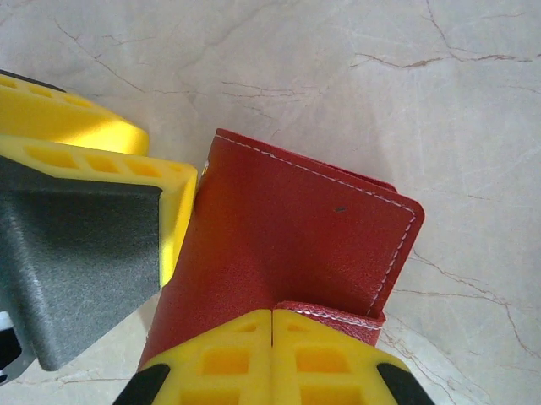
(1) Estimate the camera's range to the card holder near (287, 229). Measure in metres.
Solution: It's 0.108 metres away.
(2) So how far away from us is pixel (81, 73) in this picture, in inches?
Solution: Approximately 6.0 inches.
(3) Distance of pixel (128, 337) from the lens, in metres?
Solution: Its depth is about 0.149 metres.
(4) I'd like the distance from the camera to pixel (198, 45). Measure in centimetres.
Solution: Close to 13.8 centimetres.
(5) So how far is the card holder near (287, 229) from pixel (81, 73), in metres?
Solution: It's about 0.123 metres.
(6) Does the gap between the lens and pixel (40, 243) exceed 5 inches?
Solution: no
